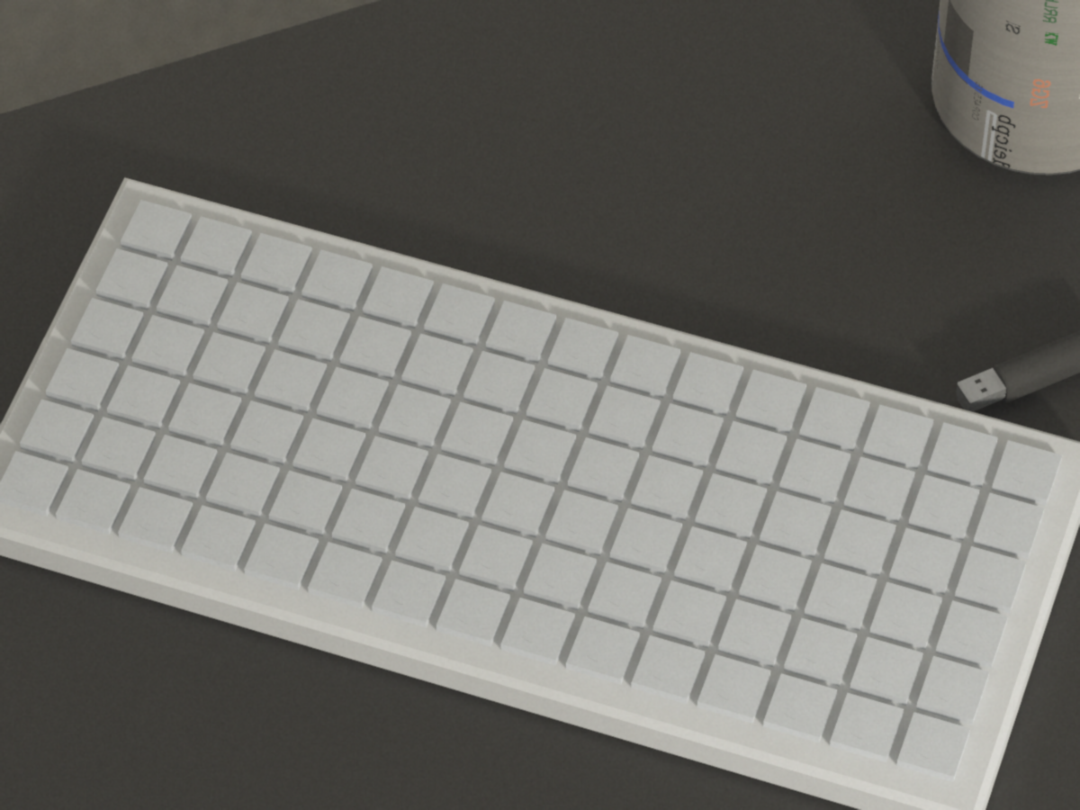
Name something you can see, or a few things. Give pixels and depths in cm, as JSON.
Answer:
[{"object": "keyboard", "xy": [541, 503], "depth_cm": 125.0}]

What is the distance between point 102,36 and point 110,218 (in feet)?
0.948

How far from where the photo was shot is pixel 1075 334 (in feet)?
4.230

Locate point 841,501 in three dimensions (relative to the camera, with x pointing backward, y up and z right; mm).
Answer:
(-1253, -27, 85)

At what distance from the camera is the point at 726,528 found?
4.087 feet

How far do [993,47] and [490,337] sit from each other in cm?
16.9

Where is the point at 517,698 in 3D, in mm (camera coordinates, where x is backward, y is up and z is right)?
(-1225, -81, -6)

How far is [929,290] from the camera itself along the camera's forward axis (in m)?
1.313

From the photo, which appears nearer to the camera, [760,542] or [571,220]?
[760,542]

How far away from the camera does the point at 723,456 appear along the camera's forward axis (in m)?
1.258

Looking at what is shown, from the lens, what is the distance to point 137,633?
4.087 feet

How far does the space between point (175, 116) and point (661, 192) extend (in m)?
0.151

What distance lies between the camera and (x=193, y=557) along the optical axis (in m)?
1.242

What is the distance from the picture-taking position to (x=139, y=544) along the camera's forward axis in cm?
124.6

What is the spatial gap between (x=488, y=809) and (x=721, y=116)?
25.1 centimetres

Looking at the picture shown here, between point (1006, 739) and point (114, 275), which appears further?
point (114, 275)

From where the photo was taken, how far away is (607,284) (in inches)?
51.74
